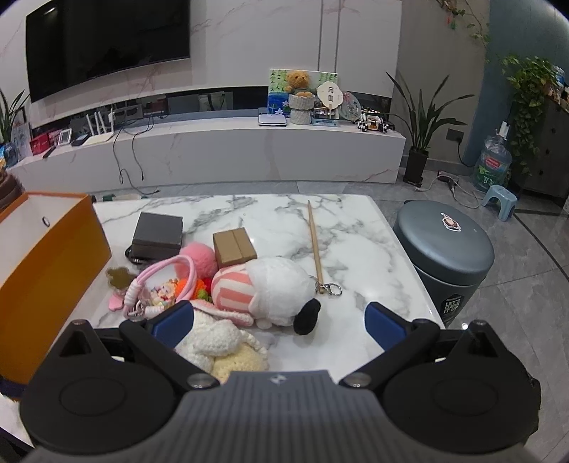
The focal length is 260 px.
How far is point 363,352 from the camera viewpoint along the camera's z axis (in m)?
0.275

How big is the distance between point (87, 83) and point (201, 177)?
1.042 metres

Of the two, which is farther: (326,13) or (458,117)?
(458,117)

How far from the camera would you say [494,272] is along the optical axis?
3.053 ft

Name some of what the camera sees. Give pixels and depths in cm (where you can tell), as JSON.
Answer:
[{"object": "key ring", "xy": [327, 288]}, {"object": "striped pink-and-white plush", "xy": [263, 292], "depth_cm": 26.4}, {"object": "grey round bin", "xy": [445, 246], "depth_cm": 43.3}, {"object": "crocheted white rabbit", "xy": [213, 338], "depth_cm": 20.3}, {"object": "brown box", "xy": [235, 246], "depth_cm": 32.0}, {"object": "grey box", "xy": [158, 233], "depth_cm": 36.1}]

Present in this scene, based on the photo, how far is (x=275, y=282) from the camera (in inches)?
10.51

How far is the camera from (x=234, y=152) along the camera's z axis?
132.3cm

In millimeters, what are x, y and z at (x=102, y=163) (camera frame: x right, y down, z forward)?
(-1020, -439, 1241)

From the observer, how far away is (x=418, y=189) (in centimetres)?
148.4

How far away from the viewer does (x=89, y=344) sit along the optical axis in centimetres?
6.3

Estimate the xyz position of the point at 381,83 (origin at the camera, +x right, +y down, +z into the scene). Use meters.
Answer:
(0.617, -0.951, 1.341)

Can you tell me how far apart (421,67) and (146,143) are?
170.8cm

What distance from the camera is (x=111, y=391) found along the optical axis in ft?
0.147

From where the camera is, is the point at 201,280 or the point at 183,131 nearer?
the point at 201,280

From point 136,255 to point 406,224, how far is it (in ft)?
1.596

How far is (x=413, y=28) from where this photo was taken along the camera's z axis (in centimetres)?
108.8

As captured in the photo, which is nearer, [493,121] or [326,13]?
[326,13]

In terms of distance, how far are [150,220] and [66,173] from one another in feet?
4.816
